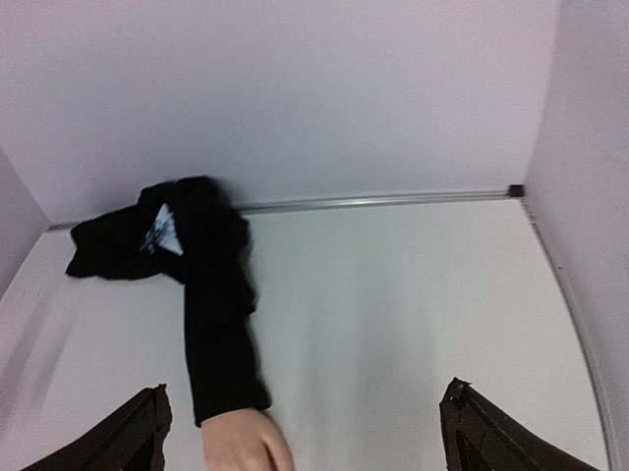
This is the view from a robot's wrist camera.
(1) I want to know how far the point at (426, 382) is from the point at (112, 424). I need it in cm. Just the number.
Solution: 37.0
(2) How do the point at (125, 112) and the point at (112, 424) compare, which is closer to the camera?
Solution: point at (112, 424)
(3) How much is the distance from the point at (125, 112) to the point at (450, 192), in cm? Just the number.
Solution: 62.4
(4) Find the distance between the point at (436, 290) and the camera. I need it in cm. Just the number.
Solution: 44.7
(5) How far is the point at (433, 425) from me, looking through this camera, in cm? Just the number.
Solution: 31.9
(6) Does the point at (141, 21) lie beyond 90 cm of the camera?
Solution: no
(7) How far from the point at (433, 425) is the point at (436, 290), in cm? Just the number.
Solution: 19.0
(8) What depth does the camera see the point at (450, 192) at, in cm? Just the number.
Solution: 60.5
